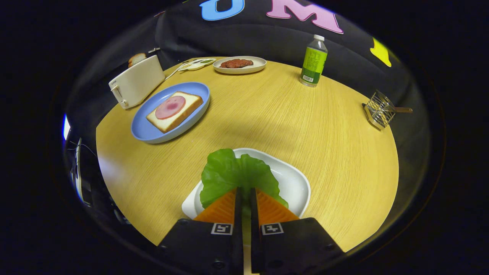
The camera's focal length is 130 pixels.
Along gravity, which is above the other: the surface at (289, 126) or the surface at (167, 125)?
It's the surface at (167, 125).
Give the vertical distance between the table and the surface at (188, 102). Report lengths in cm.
It's 4.2 centimeters up.
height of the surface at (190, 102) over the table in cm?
Its height is 4.1 centimeters.
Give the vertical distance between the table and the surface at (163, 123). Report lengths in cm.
It's 3.9 centimeters up.
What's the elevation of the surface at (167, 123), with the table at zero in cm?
Its height is 3.9 centimeters.
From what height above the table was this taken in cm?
The camera is at 18.1 centimeters.
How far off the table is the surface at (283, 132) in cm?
Its height is 0.0 centimeters.
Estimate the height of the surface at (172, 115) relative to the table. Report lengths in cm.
It's 4.1 centimeters up.
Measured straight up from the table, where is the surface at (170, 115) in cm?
Its height is 4.3 centimeters.
